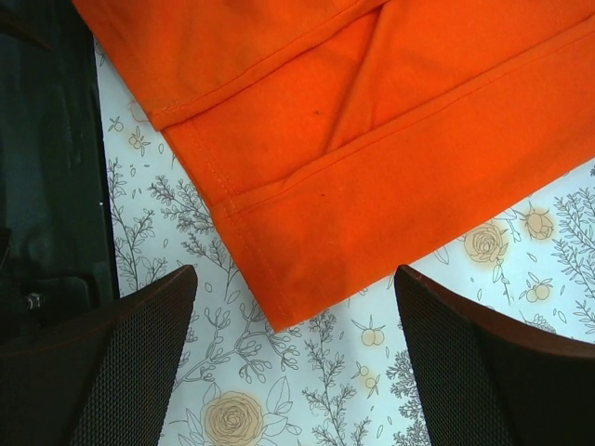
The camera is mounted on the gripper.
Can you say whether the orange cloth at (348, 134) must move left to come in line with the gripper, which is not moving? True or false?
true

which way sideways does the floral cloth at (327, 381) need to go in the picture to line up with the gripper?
left

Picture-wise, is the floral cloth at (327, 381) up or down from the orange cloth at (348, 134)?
down

